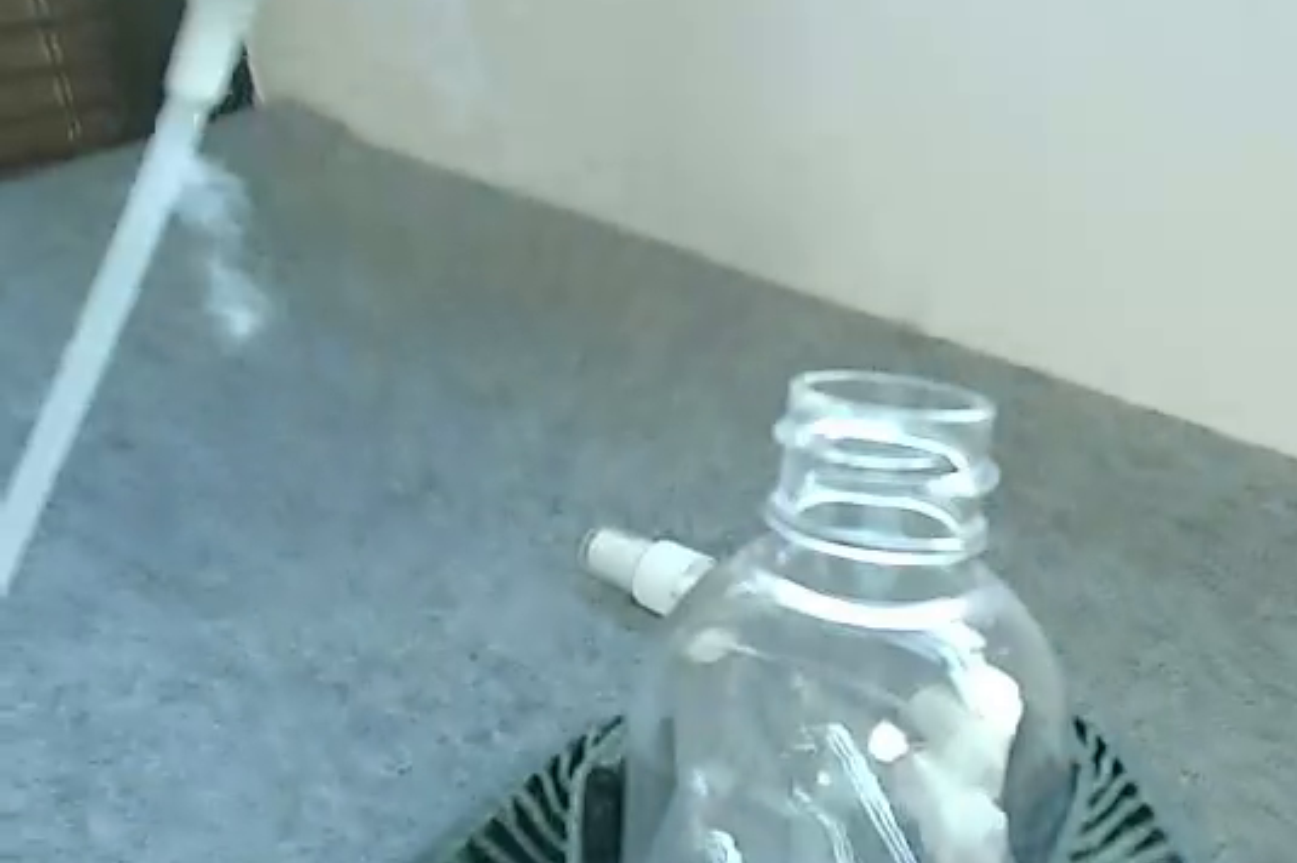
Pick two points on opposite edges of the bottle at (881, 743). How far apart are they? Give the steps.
Real size ≈ 4.5 cm
Edges: (626, 731), (1074, 753)
Size in the image = sqrt((1074 - 626)^2 + (753 - 731)^2) = 449 px
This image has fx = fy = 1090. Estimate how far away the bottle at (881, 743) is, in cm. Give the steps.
Distance = focal length * real size / size in the image = 1090 * 4.5 / 449 = 10.9 cm
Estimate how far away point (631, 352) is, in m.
0.471
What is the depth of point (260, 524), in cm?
37.2
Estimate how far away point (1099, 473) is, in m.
0.418
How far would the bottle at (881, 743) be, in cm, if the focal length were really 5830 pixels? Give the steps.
Distance = focal length * real size / size in the image = 5830 * 4.5 / 449 = 58.4 cm
